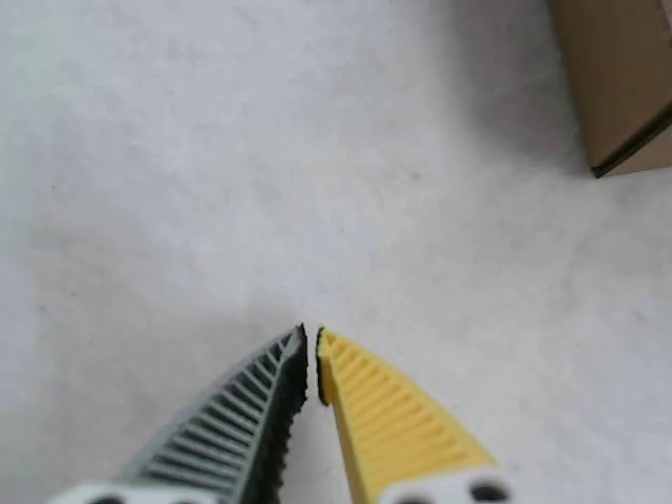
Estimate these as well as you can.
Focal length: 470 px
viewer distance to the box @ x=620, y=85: 142 mm
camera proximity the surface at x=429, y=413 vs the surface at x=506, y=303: The surface at x=429, y=413
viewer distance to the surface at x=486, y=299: 170 mm
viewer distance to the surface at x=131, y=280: 185 mm
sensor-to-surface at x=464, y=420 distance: 166 mm
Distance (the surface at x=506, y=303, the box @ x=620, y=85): 77 mm
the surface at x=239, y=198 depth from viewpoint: 185 mm
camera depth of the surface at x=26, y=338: 186 mm
